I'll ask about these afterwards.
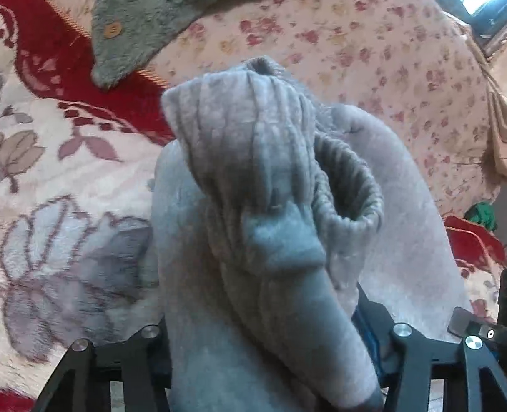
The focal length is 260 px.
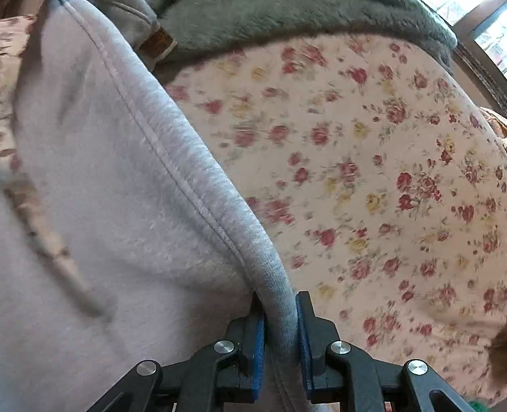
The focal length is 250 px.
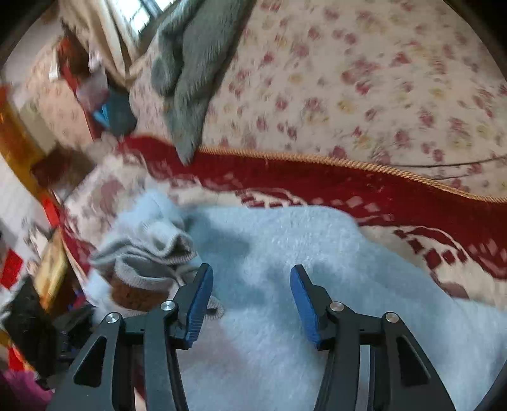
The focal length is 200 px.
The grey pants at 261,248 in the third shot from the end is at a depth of 5.7 centimetres.
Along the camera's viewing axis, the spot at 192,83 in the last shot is 36.3 centimetres out.
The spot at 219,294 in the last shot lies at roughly 18.4 centimetres from the camera.
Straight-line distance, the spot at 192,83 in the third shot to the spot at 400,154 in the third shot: 45.0 centimetres.
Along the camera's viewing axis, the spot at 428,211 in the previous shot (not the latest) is 30.2 centimetres out.
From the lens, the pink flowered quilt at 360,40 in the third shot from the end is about 37.4 centimetres away.
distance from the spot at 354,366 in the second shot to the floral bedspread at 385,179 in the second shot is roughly 31.5 centimetres
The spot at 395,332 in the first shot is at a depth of 6.7 centimetres.
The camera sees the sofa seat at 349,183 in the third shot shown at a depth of 28.2 centimetres.
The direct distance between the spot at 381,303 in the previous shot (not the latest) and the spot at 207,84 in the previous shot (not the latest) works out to 44.9 centimetres.
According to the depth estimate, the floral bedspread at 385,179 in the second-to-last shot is 31.8 centimetres from the camera.
